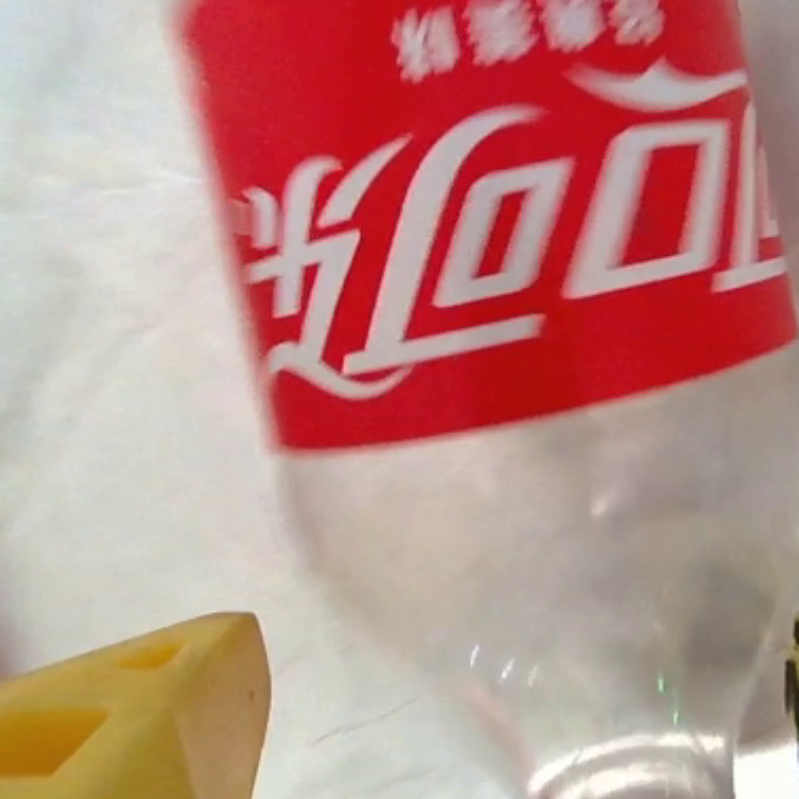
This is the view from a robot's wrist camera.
depth at the bottle at x=471, y=85 - 7.5 centimeters.
lateral gap to the bottle at x=471, y=85 - Left 0.5 centimeters.
